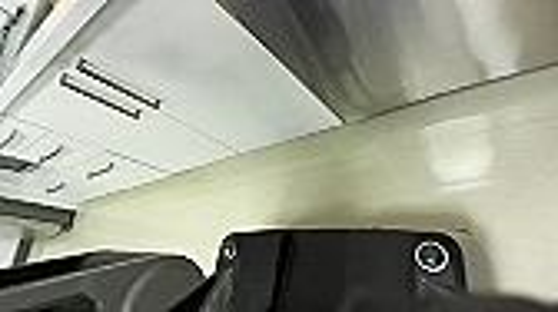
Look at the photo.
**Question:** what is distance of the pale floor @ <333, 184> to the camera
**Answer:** about 107.0 centimeters

